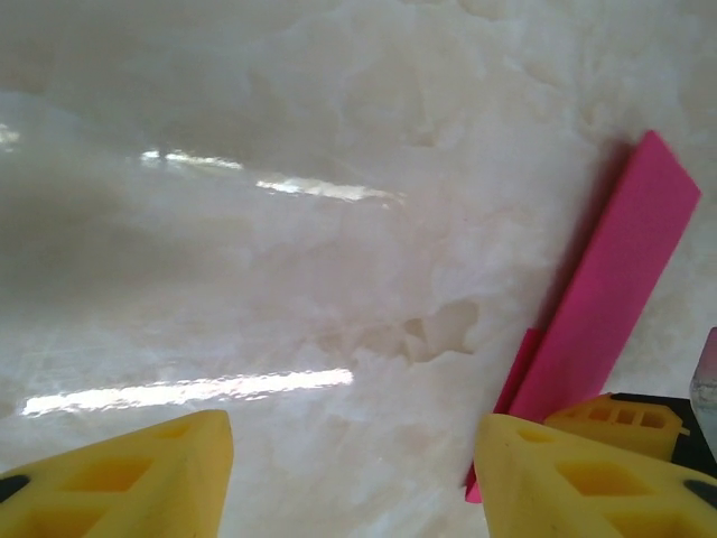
**Question:** Which is farther out, the point at x=589, y=429 or the point at x=300, y=299? Answer in a sentence.
**Answer:** It's the point at x=589, y=429.

**Question:** Which is farther out, the point at x=48, y=22 or the point at x=298, y=197? Answer in a sentence.
**Answer:** It's the point at x=298, y=197.

**Question:** Which is farther out, the point at x=233, y=490 or the point at x=277, y=37? Answer in a sentence.
**Answer:** It's the point at x=233, y=490.

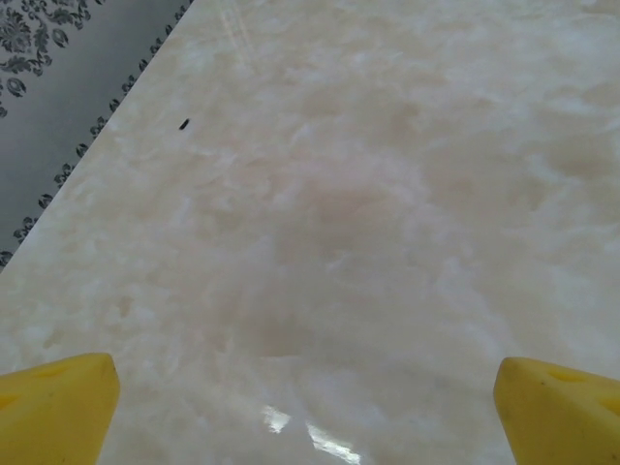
**Question:** Which is farther out, the point at x=246, y=163 or the point at x=344, y=334? Answer in a sentence.
**Answer:** It's the point at x=246, y=163.

**Question:** Which is farther out, the point at x=416, y=309 or the point at x=306, y=141? Answer in a sentence.
**Answer:** It's the point at x=306, y=141.

**Question:** Which is farther out, the point at x=71, y=41 or the point at x=95, y=341? Answer in a sentence.
**Answer:** It's the point at x=71, y=41.

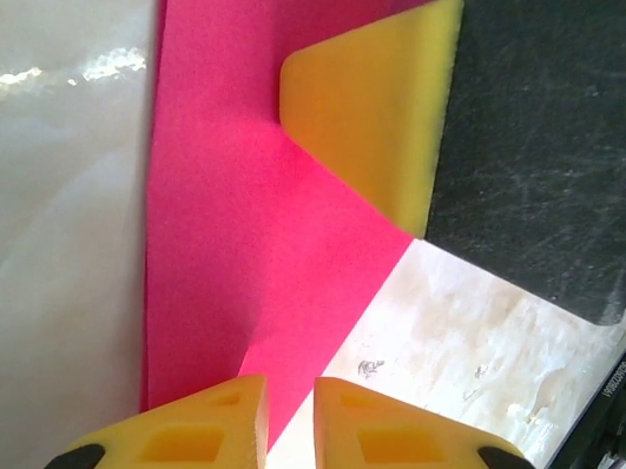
**Question:** Which is farther out, the point at x=395, y=141 or the point at x=230, y=150? Answer in a sentence.
**Answer:** It's the point at x=230, y=150.

**Question:** Which is farther out, the point at x=294, y=319 or the point at x=429, y=448? Answer in a sentence.
**Answer:** It's the point at x=294, y=319.

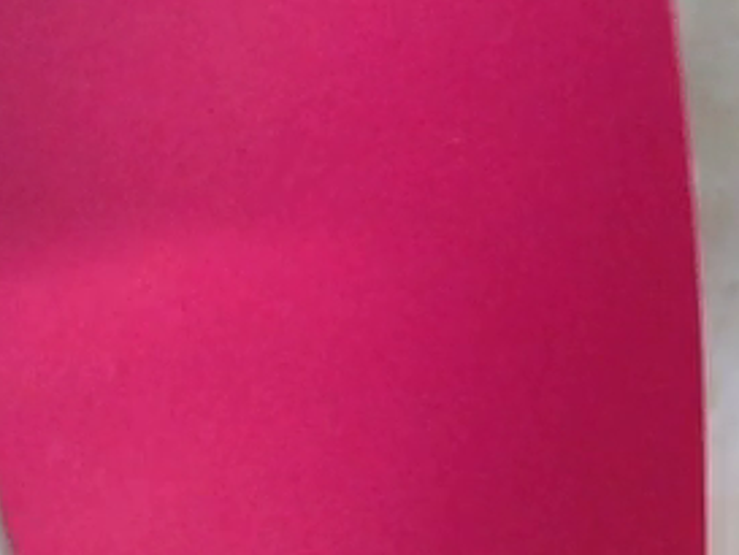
**Question:** Which is farther out, the point at x=131, y=407 or the point at x=537, y=196? Answer in a sentence.
**Answer:** It's the point at x=537, y=196.

**Question:** Which is farther out, the point at x=526, y=274 or the point at x=87, y=282? Answer in a sentence.
**Answer:** It's the point at x=526, y=274.

